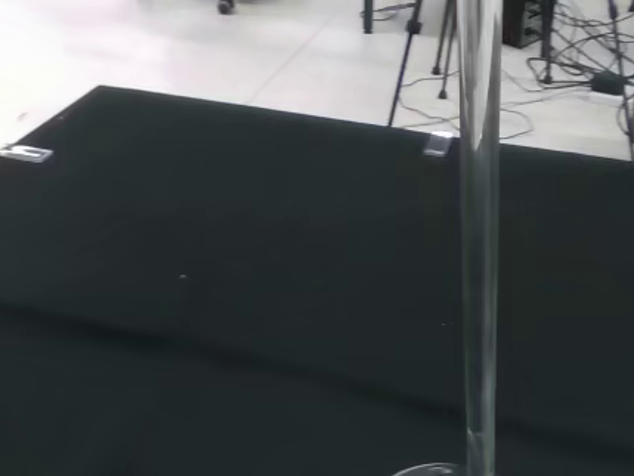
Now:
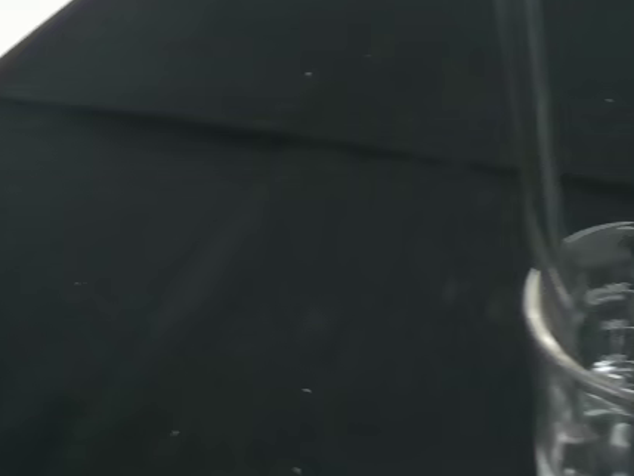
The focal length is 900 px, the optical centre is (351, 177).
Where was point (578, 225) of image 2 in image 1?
[409, 440]
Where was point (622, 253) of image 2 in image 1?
out of view
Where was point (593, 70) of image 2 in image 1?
[431, 293]
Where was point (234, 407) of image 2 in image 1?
out of view
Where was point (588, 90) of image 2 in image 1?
[426, 312]
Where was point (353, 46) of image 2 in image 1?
[225, 252]
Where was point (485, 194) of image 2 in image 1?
[332, 405]
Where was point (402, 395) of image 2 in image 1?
out of view
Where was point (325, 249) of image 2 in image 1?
[185, 452]
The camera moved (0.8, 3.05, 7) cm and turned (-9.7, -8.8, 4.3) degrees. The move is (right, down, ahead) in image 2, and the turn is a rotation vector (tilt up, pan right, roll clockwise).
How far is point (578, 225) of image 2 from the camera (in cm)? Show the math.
Same point in image 1: (409, 440)
Lens distortion: small
With the camera's turn undone = (409, 440) rotated by (9.7, 8.8, -4.3) degrees = (560, 275)
Shift in y = 275 - 225 = 50 px
Pixels from centre = 275 - 177 = 98 px
Depth = (focal length · move down - pixels from centre · move ahead) / shift = (900 · 3.05 - 98 · 7) / 50 = (2745 - 686) / 50 = 2059 / 50 = 41.2 cm
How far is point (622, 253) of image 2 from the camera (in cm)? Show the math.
Same point in image 1: out of view, so can't triangulate
Depth ≈ 27.3 cm
